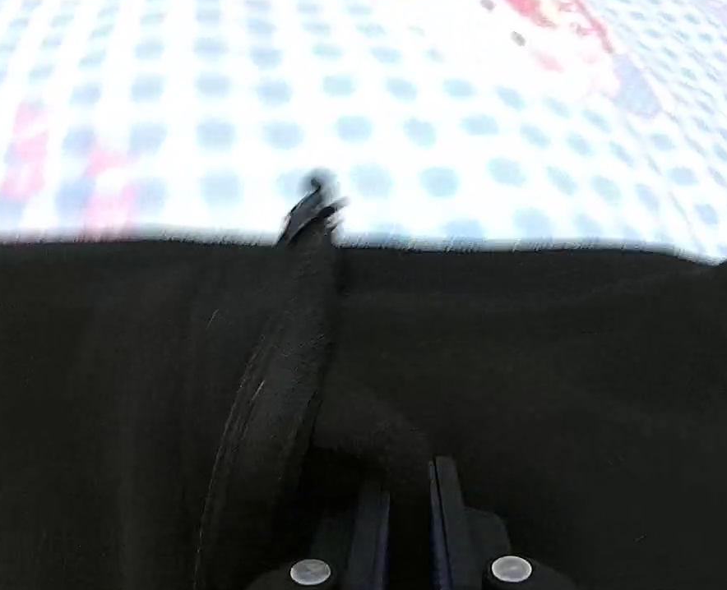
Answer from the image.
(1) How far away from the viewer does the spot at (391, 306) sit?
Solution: 0.167 meters
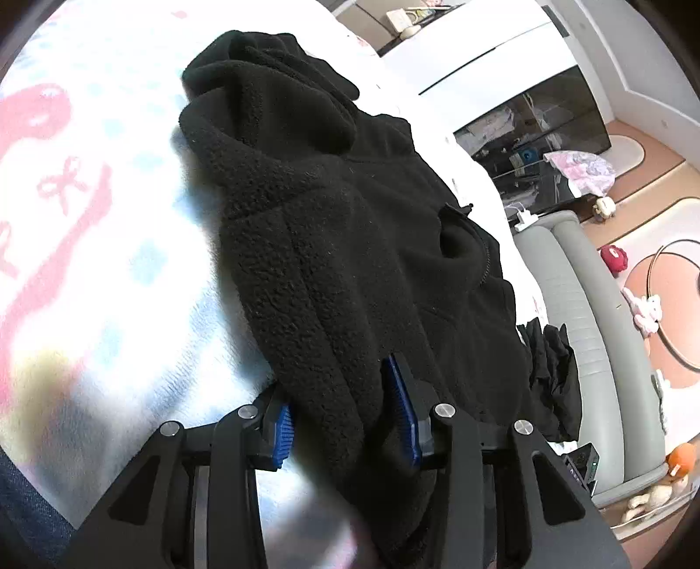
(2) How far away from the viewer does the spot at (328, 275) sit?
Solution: 0.093 meters
